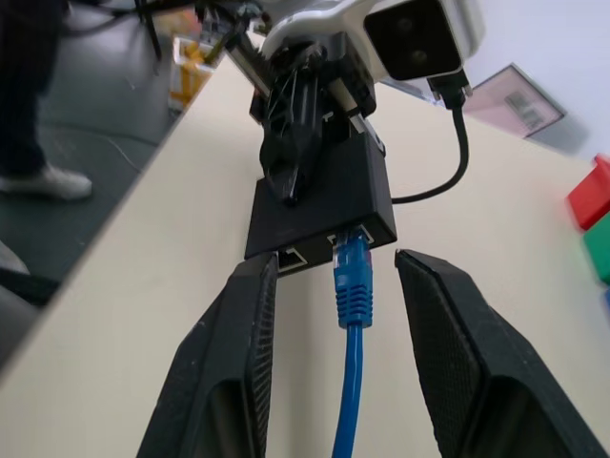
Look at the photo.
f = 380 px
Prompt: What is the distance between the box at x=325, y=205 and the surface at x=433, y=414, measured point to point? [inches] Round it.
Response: That's roughly 3 in.

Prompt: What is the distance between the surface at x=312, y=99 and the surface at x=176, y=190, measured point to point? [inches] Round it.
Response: That's roughly 7 in.

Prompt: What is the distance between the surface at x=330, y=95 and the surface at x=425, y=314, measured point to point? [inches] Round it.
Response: That's roughly 5 in.

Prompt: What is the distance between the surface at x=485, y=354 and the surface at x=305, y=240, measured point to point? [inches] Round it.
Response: That's roughly 3 in.

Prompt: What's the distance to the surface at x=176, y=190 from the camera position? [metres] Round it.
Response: It's roughly 0.29 m from the lens.

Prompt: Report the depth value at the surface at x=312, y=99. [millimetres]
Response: 159 mm, roughly.

